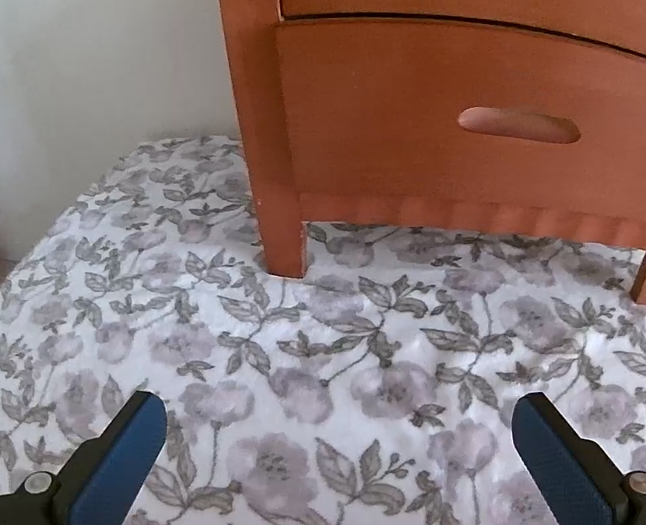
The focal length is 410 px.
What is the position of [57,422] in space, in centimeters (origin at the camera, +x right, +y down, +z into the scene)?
(-22.9, 13.4, 27.6)

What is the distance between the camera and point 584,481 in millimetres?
66

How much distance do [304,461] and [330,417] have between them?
37 mm

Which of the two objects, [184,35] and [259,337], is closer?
[259,337]

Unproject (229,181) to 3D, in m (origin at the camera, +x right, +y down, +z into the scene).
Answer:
(-0.128, -0.111, 0.544)

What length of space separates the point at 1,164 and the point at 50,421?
3.288 ft

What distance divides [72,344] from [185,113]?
1.704 ft

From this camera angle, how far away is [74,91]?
27.96 inches

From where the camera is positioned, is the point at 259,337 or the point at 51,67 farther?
the point at 51,67

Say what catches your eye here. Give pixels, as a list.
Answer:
- grey floral blanket (338, 354)

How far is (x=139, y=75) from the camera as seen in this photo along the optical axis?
671 mm

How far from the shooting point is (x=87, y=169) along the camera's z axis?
2.713 ft

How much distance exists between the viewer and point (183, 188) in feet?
1.777

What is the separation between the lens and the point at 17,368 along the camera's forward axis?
306mm

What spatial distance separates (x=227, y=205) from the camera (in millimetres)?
493

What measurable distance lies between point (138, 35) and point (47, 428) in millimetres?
669

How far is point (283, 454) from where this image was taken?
0.848 ft
